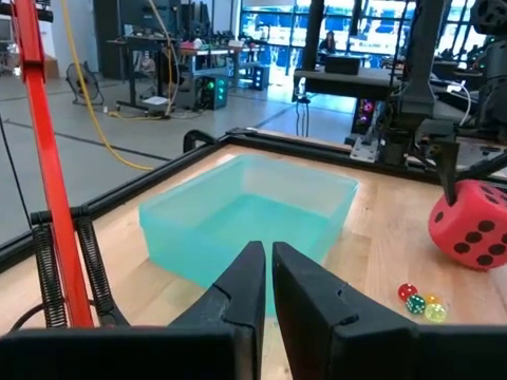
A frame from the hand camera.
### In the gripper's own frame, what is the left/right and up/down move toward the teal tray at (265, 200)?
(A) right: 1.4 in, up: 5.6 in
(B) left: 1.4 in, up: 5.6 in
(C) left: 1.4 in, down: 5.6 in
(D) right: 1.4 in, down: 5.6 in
(D) right: 1.4 in, down: 5.6 in

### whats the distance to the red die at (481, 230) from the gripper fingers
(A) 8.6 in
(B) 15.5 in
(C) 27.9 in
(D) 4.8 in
(B) 15.5 in

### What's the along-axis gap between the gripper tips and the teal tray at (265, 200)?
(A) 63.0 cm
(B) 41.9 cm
(B) 41.9 cm

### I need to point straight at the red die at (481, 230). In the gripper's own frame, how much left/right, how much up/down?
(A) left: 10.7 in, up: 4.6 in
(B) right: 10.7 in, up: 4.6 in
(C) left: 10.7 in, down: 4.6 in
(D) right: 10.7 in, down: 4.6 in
(D) right: 10.7 in, down: 4.6 in

